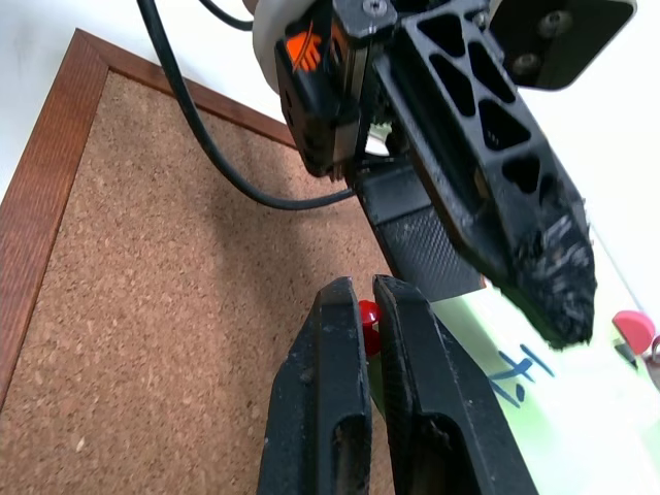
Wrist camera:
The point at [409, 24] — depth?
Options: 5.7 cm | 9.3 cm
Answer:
9.3 cm
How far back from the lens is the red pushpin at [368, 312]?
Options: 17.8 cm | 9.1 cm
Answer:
9.1 cm
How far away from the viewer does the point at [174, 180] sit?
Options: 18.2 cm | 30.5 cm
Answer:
18.2 cm
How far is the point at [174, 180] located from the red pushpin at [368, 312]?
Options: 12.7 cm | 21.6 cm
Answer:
12.7 cm
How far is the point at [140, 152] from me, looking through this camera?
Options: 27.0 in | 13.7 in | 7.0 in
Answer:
7.0 in
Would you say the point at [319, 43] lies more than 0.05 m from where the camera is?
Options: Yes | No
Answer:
Yes
